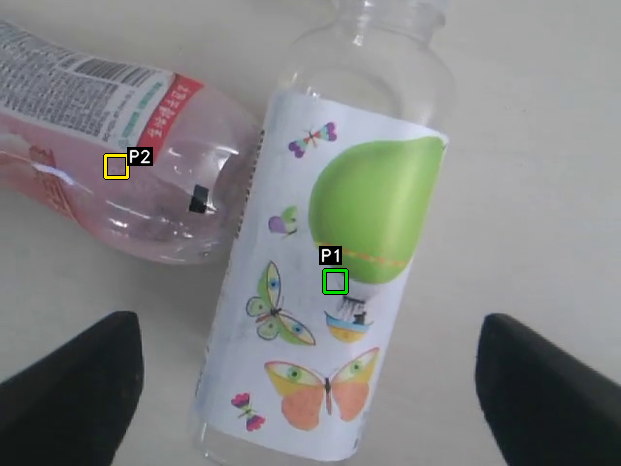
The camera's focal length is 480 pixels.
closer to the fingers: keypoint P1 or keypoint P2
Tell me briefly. Should be keypoint P1.
